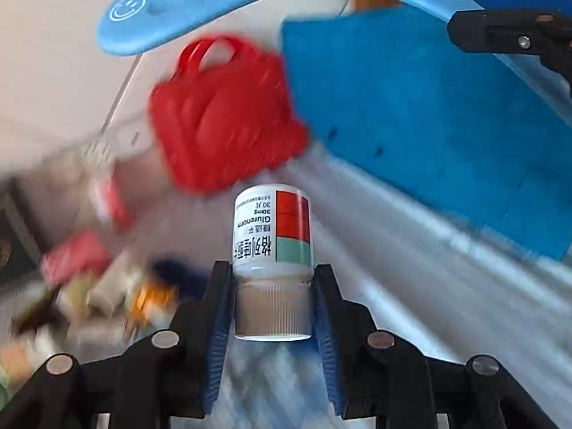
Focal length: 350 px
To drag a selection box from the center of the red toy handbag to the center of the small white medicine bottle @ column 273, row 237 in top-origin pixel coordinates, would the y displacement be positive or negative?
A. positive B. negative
A. positive
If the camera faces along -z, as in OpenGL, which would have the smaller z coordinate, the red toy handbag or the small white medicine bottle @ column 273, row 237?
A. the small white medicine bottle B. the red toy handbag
B. the red toy handbag
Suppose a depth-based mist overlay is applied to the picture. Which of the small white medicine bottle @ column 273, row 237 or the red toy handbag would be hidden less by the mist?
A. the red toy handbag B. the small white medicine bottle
B. the small white medicine bottle
